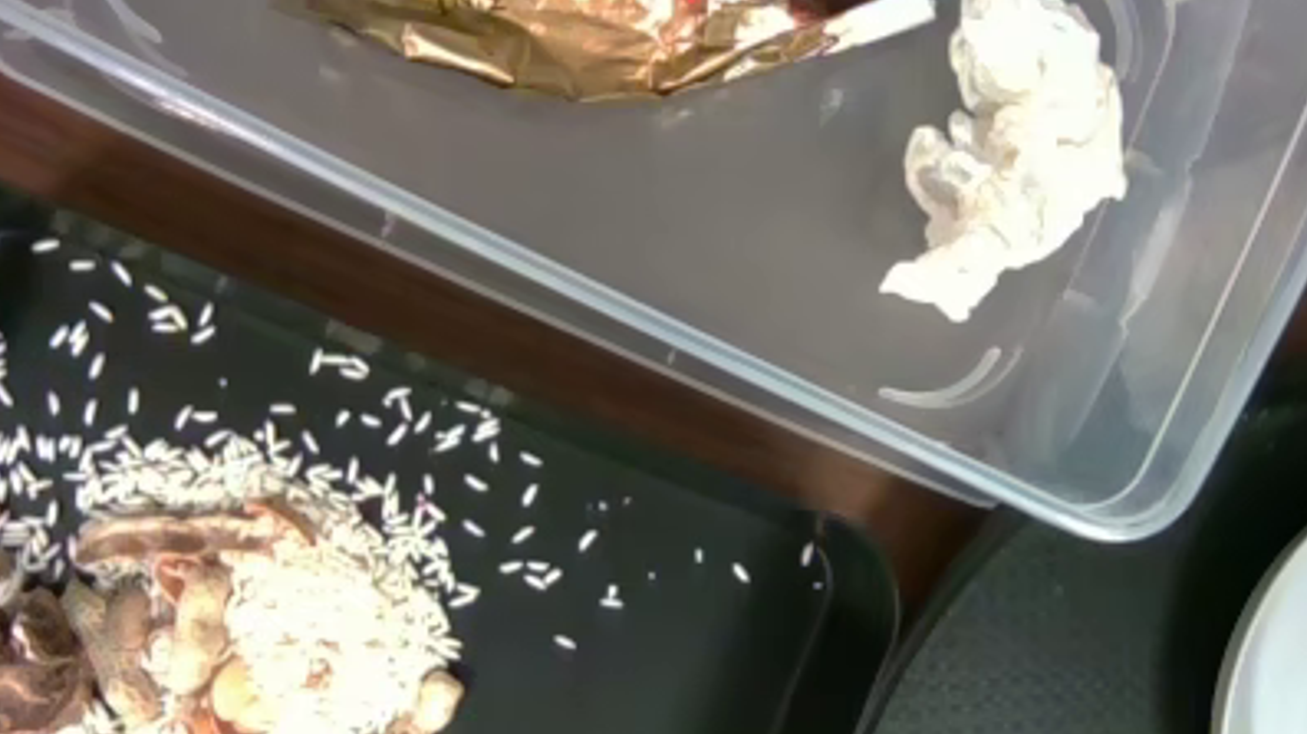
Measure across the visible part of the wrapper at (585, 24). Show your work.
Real size ≈ 15.6 cm
Edges: (334, 24), (920, 24)
Apparent size = 920 - 334 = 586 px
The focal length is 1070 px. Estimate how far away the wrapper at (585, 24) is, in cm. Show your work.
Depth = focal length * real size / apparent size = 1070 * 15.6 / 586 = 28.5 cm
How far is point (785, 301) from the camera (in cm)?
31.2
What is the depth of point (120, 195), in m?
0.288
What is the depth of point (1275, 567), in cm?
32.3
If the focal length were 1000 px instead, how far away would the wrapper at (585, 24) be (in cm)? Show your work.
Depth = focal length * real size / apparent size = 1000 * 15.6 / 586 = 26.6 cm
